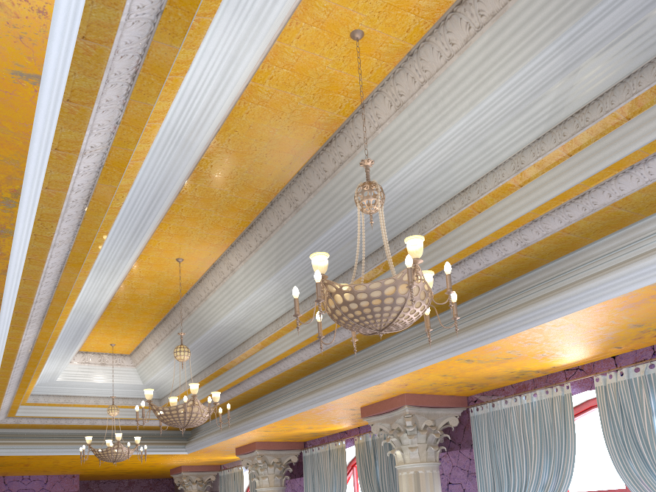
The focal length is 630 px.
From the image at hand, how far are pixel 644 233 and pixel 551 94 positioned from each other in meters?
1.32

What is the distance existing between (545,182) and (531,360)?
8.13ft

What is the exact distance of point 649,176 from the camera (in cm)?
440

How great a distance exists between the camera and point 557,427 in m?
6.90

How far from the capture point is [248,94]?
5219 millimetres

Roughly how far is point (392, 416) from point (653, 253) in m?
4.52

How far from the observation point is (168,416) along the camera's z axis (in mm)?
6841

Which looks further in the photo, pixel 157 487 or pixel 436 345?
pixel 157 487

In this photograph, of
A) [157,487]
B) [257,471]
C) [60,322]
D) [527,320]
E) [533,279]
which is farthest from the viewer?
[157,487]

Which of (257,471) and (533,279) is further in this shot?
(257,471)

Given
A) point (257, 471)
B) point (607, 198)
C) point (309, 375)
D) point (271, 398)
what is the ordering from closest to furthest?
point (607, 198)
point (309, 375)
point (271, 398)
point (257, 471)

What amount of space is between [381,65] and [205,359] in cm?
624

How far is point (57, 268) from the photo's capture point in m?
5.17

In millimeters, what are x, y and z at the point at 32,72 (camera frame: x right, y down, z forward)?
(-955, -537, 2238)

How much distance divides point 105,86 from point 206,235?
4147 mm

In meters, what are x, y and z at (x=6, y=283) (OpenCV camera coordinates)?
(-1.90, 0.22, 3.78)

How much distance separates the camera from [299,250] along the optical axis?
6.71m

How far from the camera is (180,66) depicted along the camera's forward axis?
3597mm

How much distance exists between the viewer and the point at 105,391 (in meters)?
11.7

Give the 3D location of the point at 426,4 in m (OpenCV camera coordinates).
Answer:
(0.63, -1.48, 4.57)

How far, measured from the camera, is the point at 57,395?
37.3 feet

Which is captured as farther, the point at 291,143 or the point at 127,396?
the point at 127,396

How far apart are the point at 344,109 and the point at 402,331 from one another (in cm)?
280
